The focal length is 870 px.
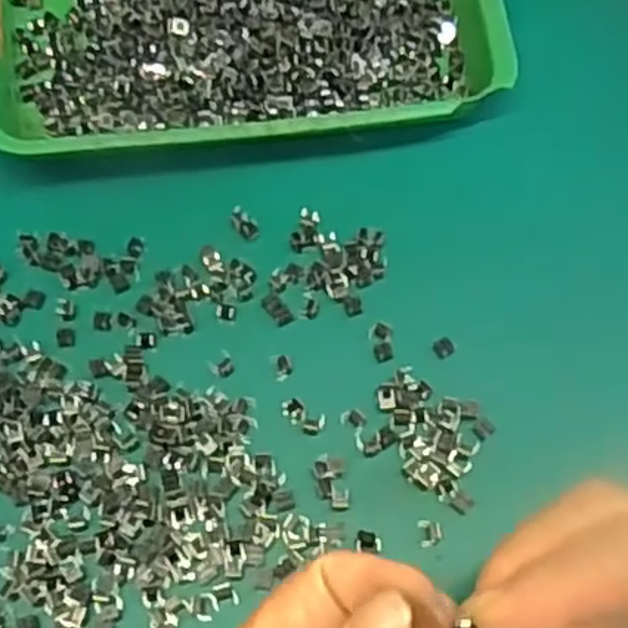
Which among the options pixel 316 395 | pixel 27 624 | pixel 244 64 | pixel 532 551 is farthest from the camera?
pixel 244 64

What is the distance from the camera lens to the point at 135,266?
339 mm

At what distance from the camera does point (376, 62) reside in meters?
0.374

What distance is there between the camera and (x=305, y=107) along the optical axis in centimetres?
35.5

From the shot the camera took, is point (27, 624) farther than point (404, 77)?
No

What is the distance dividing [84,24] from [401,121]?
0.139 meters

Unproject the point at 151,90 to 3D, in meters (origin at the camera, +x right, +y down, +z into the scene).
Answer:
(-0.065, -0.089, 0.360)

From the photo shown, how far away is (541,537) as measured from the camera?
0.208 meters

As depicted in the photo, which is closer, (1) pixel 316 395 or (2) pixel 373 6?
(1) pixel 316 395

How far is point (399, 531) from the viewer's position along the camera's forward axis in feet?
0.960

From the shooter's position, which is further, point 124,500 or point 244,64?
point 244,64

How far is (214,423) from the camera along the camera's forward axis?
12.10 inches

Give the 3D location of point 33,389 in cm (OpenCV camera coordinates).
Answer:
(-10.1, 2.8, 31.2)

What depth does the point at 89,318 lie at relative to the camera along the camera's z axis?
1.081ft

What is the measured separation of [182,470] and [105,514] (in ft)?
0.097

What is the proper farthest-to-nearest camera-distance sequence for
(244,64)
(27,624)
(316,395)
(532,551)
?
(244,64) → (316,395) → (27,624) → (532,551)

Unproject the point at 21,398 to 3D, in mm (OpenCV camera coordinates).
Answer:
(-104, 31, 310)

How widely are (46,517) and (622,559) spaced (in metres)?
0.188

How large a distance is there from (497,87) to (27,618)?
266 millimetres

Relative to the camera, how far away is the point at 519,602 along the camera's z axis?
19.6 centimetres

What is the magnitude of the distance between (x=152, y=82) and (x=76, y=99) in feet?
0.107

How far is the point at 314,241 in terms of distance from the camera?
0.344 metres

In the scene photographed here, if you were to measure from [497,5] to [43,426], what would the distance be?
24.6 cm
